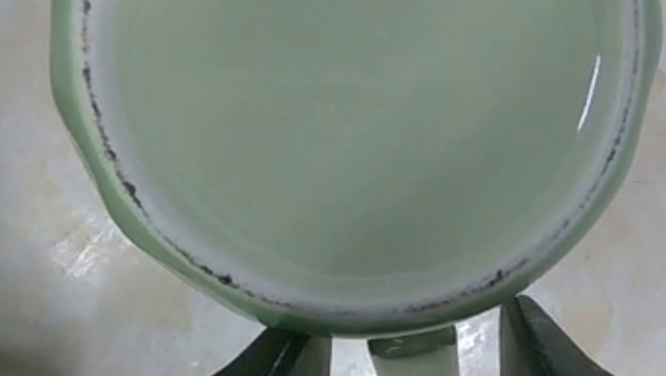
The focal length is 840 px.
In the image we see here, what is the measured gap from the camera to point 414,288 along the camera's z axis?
9.9 cm

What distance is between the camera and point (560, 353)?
0.356ft

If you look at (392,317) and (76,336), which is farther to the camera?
(76,336)

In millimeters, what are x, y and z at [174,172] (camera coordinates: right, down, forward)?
(-18, -2, 96)

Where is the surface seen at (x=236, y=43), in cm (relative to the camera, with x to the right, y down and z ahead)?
(-1.0, -1.6, 9.3)

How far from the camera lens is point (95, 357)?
208 mm

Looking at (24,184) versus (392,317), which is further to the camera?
(24,184)

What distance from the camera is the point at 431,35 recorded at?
0.299 feet

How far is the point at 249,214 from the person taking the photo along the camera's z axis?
97 mm

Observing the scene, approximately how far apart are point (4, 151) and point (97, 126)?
0.363 feet

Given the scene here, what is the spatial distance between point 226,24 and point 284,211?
0.022 m

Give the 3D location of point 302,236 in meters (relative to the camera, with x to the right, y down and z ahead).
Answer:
(-0.003, 0.006, 0.098)

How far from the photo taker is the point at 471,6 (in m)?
0.090

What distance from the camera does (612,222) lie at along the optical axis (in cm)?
20.4

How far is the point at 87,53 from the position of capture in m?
0.093

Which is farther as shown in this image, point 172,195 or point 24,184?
point 24,184

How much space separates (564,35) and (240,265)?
45 mm

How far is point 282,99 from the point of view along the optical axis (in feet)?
0.308
